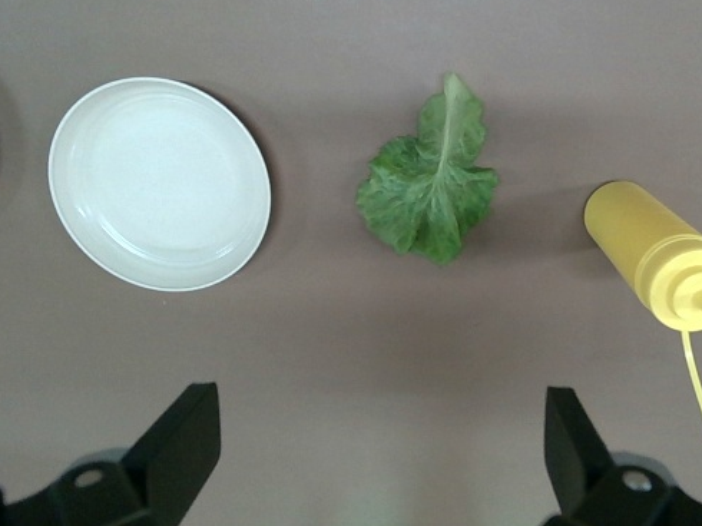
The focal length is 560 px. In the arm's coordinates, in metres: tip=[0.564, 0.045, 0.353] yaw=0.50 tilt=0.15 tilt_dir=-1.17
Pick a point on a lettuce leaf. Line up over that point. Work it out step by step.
Lettuce leaf: at (430, 178)
Where the gripper would land: (414, 164)
Offset right in the image ≈ 0.014 m
Offset up in the image ≈ -0.011 m
Image right, in the arm's axes = (cos(yaw), sin(yaw)) = (cos(0.50), sin(0.50)) = (0.878, 0.479)
Image up, in the arm's axes = (-sin(yaw), cos(yaw)) = (-0.479, 0.878)
Move = offset right × image right + offset up × image up = 0.014 × (0.878, 0.479) + (-0.011) × (-0.479, 0.878) = (0.018, -0.003) m
New position = tip + move = (0.564, 0.045) + (0.018, -0.003) = (0.582, 0.042) m
Length of the move = √(0.018² + (-0.003)²) = 0.018 m
Lined up to begin with (within 0.02 m)? 0.018 < 0.02, so yes
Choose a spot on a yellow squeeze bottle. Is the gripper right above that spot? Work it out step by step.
Yellow squeeze bottle: at (661, 254)
Where the gripper would land: (414, 164)
Offset right in the image ≈ 0.167 m
Offset up in the image ≈ -0.032 m
Image right, in the arm's axes = (cos(yaw), sin(yaw)) = (cos(0.50), sin(0.50)) = (0.878, 0.479)
Image up, in the arm's axes = (-sin(yaw), cos(yaw)) = (-0.479, 0.878)
Move = offset right × image right + offset up × image up = 0.167 × (0.878, 0.479) + (-0.032) × (-0.479, 0.878) = (0.162, 0.052) m
New position = tip + move = (0.564, 0.045) + (0.162, 0.052) = (0.726, 0.097) m
Length of the move = √(0.162² + 0.052²) = 0.170 m
Lined up (within 0.02 m)? 0.170 ≥ 0.02, so no
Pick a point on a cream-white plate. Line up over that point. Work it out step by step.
Cream-white plate: at (161, 181)
Where the gripper would land: (414, 164)
Offset right in the image ≈ -0.234 m
Offset up in the image ≈ -0.016 m
Image right, in the arm's axes = (cos(yaw), sin(yaw)) = (cos(0.50), sin(0.50)) = (0.878, 0.479)
Image up, in the arm's axes = (-sin(yaw), cos(yaw)) = (-0.479, 0.878)
Move = offset right × image right + offset up × image up = -0.234 × (0.878, 0.479) + (-0.016) × (-0.479, 0.878) = (-0.198, -0.126) m
New position = tip + move = (0.564, 0.045) + (-0.198, -0.126) = (0.366, -0.081) m
Length of the move = √((-0.198)² + (-0.126)²) = 0.235 m
Lined up to begin with (within 0.02 m)? 0.235 ≥ 0.02, so no
